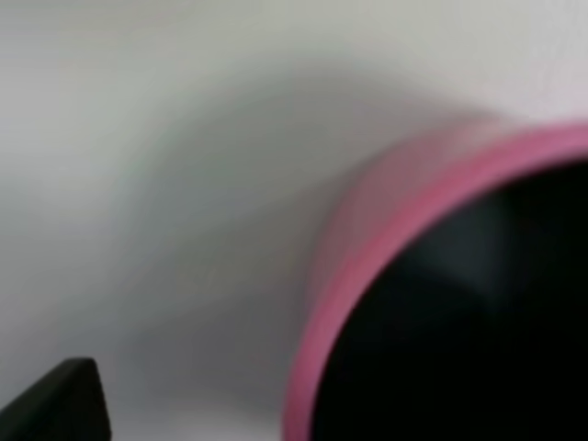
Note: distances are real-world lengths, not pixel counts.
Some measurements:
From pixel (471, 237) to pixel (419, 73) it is 43 mm.
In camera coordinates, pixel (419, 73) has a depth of 133 mm.
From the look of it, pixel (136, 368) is 149 mm from the camera.
